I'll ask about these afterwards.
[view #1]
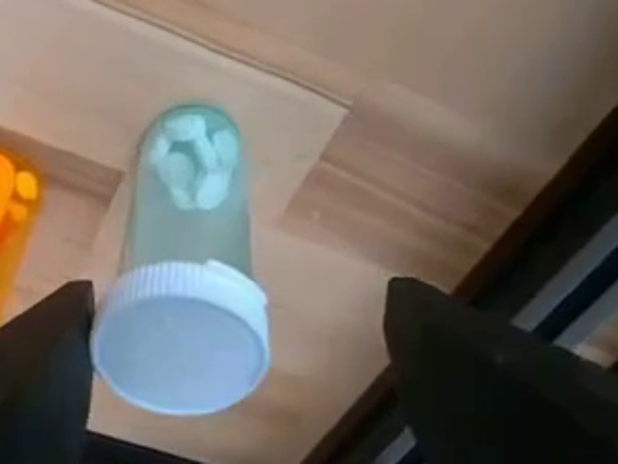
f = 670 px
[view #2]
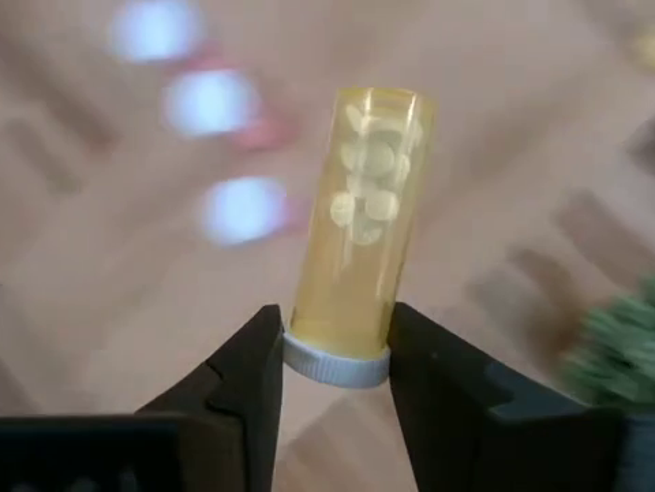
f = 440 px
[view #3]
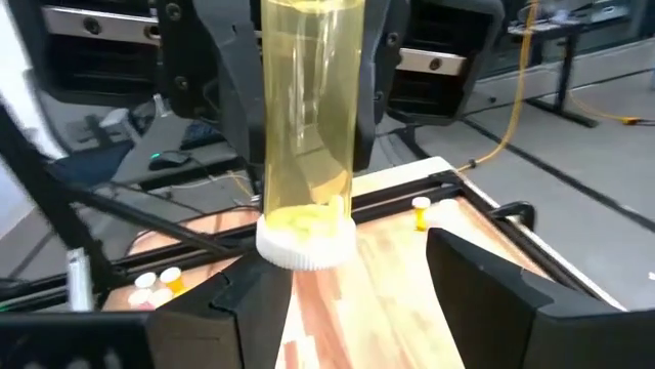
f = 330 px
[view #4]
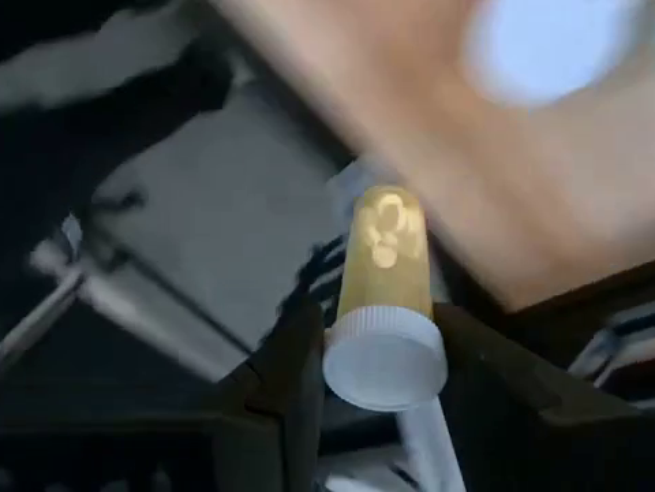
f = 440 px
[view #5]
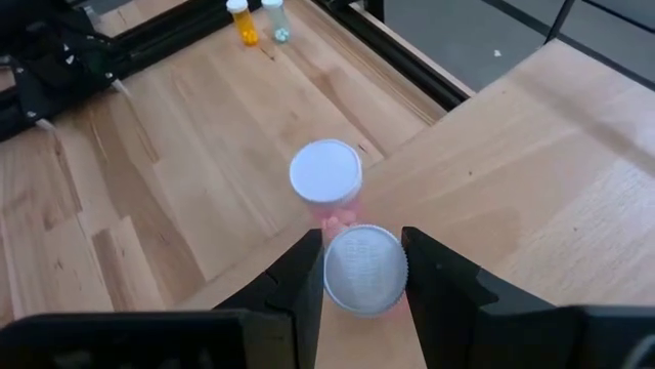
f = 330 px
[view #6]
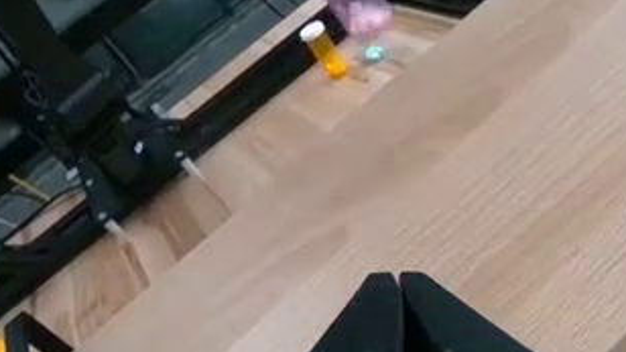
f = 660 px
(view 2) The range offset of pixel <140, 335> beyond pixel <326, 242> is 14.9 cm.
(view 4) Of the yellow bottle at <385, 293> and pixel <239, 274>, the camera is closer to the yellow bottle at <385, 293>.
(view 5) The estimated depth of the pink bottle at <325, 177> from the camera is 11.8 cm.
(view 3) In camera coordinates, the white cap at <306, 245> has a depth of 8.1 cm.
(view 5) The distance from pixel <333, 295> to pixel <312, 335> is 1.8 cm.
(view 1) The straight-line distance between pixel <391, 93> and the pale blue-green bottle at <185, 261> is 6.8 cm.
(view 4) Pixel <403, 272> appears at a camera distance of 10.7 cm.
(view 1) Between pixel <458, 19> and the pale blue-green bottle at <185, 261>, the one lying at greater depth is pixel <458, 19>.
